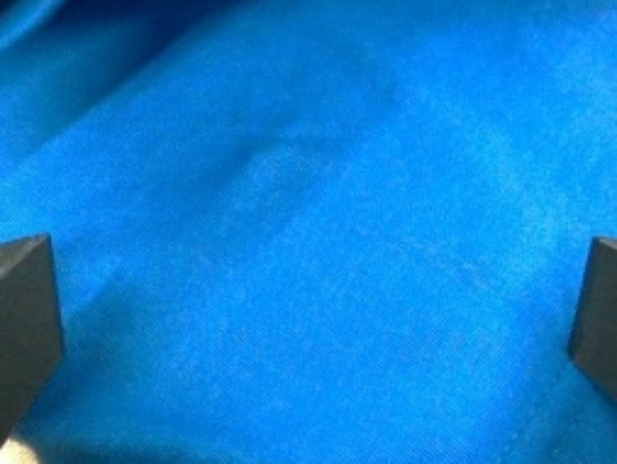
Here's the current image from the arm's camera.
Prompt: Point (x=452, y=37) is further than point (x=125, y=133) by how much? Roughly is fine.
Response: Approximately 24 millimetres

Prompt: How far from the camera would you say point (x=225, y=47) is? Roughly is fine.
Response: Approximately 113 millimetres

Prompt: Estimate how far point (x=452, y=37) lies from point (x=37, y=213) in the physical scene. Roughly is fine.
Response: Approximately 97 millimetres

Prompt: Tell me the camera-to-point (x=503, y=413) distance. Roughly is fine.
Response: Approximately 84 millimetres

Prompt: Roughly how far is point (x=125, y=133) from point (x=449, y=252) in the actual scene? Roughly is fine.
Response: Approximately 64 millimetres

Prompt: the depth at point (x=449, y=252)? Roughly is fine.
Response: Approximately 97 millimetres

